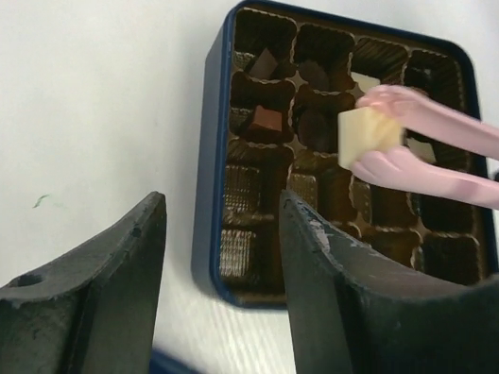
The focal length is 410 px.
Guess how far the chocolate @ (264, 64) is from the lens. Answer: Roughly 27.2 cm.
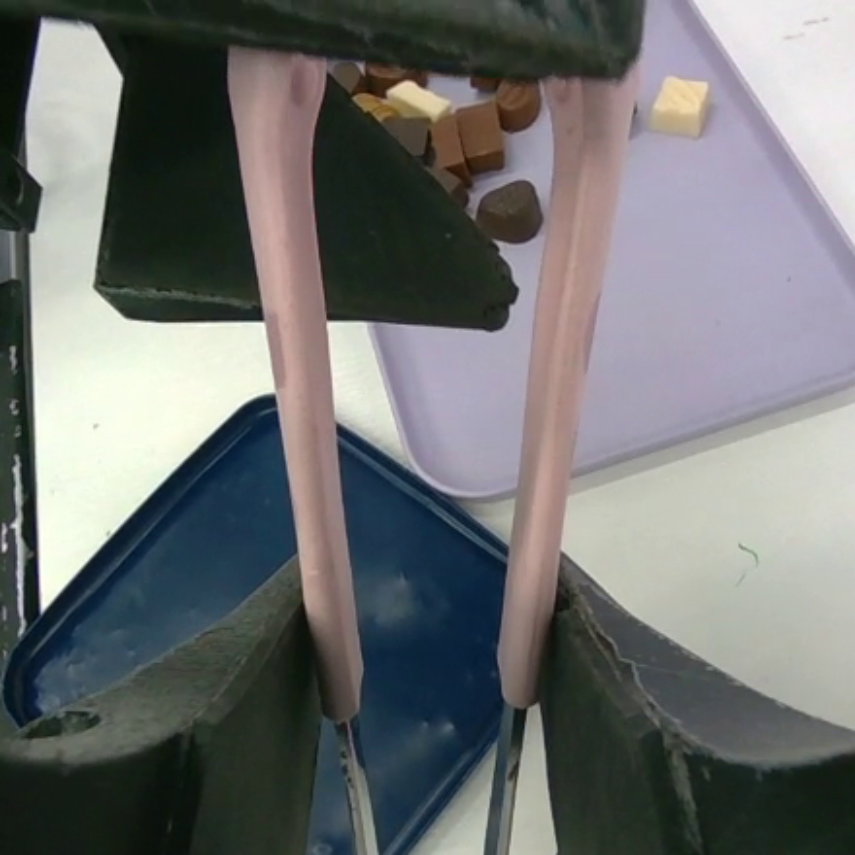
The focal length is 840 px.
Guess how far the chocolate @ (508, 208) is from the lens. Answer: Roughly 41.3 cm.
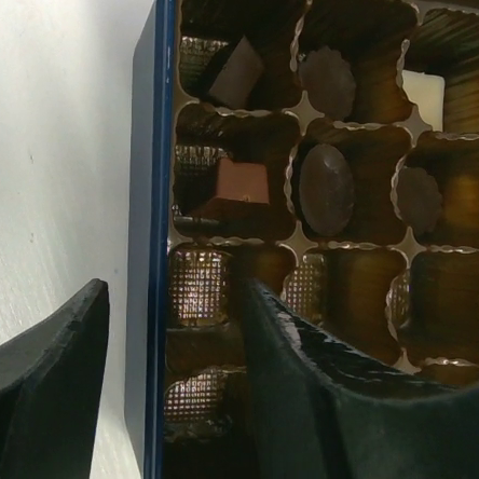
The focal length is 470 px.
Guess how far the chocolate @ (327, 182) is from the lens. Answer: Roughly 18.6 cm.
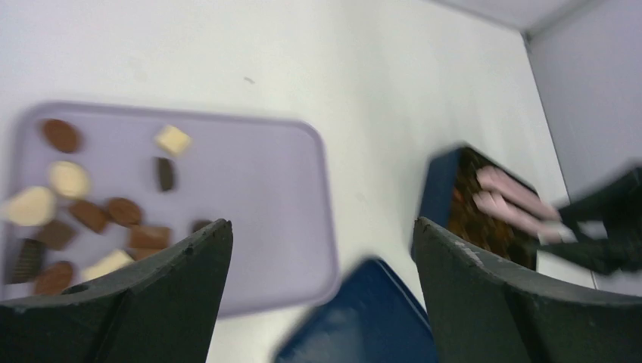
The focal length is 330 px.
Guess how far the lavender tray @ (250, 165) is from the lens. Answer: Roughly 38.3 cm.
